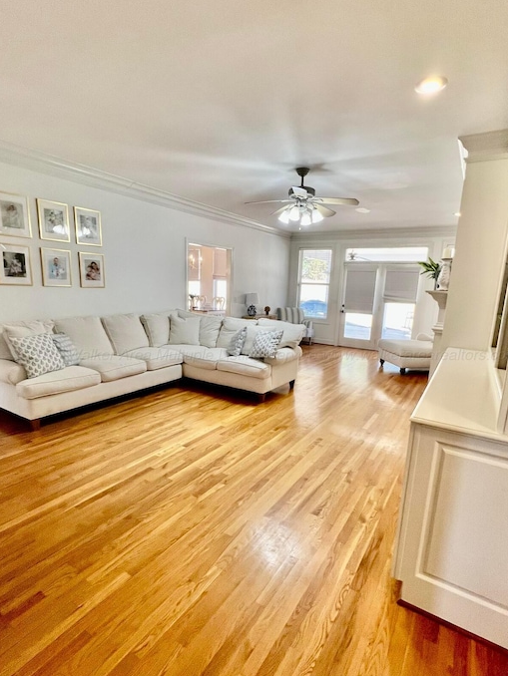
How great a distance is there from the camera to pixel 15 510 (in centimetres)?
213

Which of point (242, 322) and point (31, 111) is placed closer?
point (31, 111)

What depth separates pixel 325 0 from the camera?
1.57 metres

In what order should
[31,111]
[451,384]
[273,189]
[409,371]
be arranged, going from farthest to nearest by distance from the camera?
[409,371] → [273,189] → [31,111] → [451,384]

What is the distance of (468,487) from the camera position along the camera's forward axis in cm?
133

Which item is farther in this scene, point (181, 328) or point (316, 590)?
point (181, 328)

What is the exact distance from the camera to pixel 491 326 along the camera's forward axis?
286 cm

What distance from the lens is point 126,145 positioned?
3.42 metres

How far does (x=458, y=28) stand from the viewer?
65.5 inches

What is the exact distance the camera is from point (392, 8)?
158 cm

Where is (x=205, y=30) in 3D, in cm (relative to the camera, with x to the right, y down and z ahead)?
(-24, -151, 181)

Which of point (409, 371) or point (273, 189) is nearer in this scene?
point (273, 189)

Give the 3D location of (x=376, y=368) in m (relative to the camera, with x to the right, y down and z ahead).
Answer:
(2.21, 0.56, 6.12)

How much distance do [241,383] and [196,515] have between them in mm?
2284

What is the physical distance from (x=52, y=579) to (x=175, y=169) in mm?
3910

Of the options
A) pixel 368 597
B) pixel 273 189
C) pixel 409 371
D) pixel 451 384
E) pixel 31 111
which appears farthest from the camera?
pixel 409 371

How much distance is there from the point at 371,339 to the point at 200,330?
14.3ft

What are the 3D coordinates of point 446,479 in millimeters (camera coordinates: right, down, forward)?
(800, 588, 1375)

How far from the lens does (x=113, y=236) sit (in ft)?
15.8

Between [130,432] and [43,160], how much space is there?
9.85 ft

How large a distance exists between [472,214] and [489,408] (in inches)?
80.2

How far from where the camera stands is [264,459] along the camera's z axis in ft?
9.23

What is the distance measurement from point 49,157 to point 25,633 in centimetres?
414
